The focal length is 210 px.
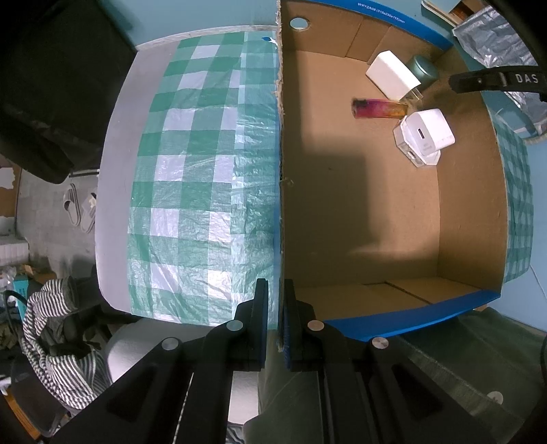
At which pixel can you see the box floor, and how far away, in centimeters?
[336, 148], 20.4 centimeters

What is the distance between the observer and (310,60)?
0.660ft

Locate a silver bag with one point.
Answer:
(496, 38)

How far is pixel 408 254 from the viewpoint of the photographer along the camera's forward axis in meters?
0.209

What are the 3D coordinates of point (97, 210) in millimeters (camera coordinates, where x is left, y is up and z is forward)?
(219, 25, 196)

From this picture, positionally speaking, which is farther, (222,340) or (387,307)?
(387,307)

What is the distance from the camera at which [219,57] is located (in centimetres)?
19.9

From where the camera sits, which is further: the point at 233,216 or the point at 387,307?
the point at 233,216

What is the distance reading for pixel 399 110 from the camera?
7.72 inches

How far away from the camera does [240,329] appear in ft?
0.254

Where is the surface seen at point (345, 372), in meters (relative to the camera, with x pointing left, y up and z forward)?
(-0.023, -0.046, 0.053)

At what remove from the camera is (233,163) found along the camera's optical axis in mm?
203

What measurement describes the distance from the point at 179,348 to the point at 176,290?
15.5cm

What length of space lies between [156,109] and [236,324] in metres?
0.255

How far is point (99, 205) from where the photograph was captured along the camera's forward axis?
19.6 cm

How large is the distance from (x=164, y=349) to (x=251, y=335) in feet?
0.118

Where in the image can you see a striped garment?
(56, 296)

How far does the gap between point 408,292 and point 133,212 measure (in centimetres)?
29.8

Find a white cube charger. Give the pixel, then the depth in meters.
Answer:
[426, 135], 0.164 meters

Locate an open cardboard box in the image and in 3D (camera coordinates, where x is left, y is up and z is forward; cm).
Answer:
(376, 222), at (-11.3, 0.8, 20.7)

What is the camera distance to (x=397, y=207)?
207 mm
